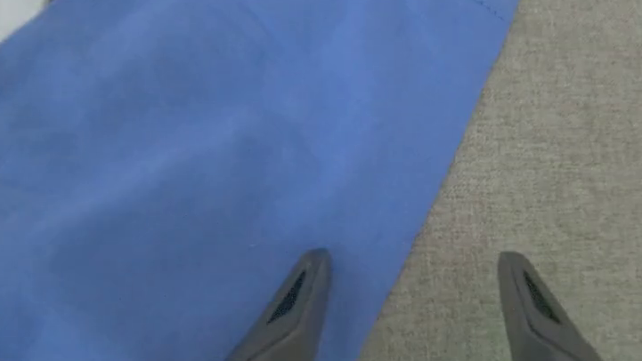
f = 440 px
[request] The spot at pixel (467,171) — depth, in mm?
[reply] 113 mm
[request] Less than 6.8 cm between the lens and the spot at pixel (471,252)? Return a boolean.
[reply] false
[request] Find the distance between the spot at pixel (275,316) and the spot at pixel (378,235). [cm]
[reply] 3 cm
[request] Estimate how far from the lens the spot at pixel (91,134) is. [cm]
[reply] 11 cm
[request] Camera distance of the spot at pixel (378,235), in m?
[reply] 0.11 m
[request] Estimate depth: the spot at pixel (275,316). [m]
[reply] 0.09 m
